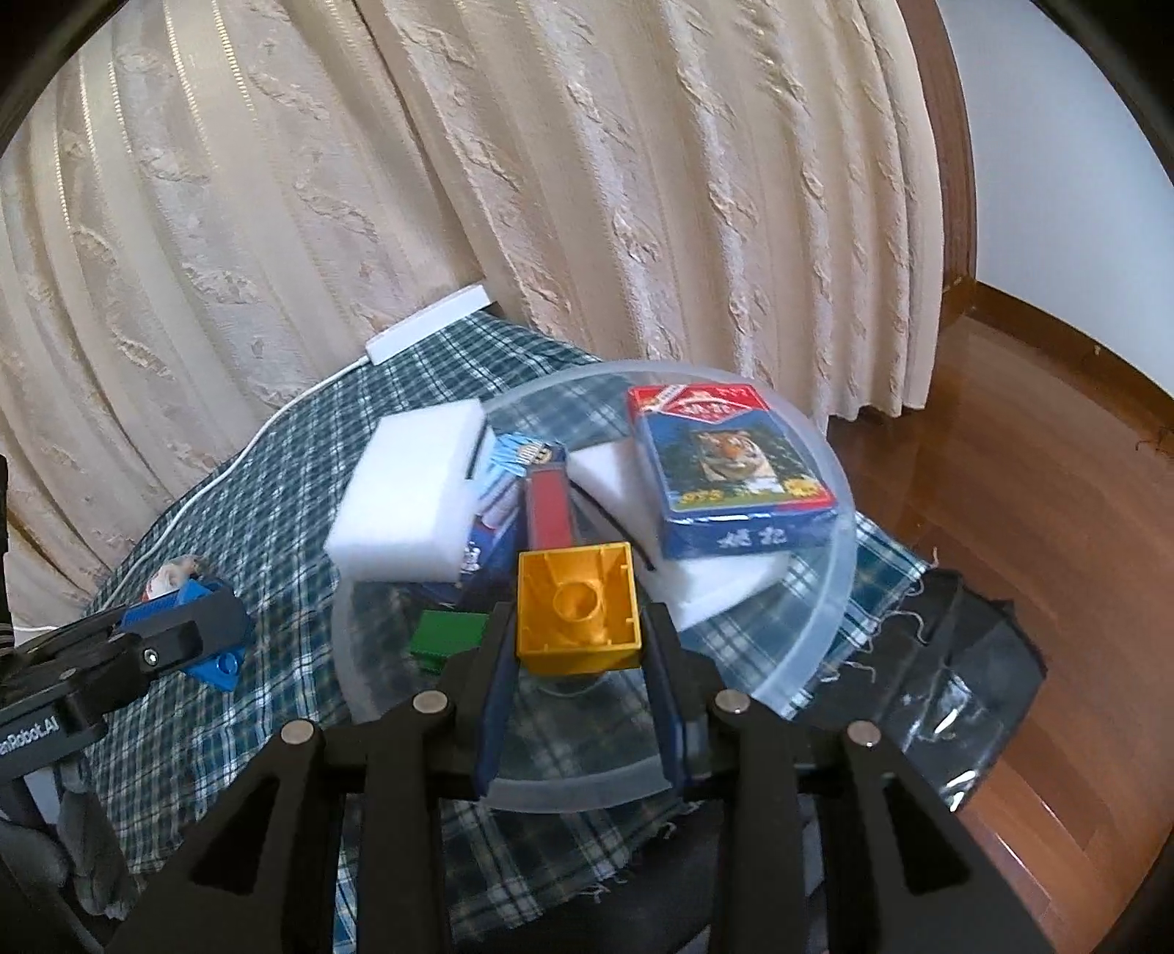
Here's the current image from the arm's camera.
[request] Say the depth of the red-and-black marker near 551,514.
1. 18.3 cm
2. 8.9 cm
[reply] 1. 18.3 cm
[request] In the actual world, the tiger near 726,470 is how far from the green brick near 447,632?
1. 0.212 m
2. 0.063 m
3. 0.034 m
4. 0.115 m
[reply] 4. 0.115 m
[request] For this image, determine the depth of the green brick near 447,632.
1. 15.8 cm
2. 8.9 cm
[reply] 1. 15.8 cm
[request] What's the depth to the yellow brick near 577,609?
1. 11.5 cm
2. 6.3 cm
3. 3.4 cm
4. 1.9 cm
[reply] 1. 11.5 cm
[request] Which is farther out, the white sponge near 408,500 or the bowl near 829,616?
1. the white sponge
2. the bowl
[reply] 1. the white sponge
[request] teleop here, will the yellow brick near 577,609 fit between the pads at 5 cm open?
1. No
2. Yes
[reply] 2. Yes
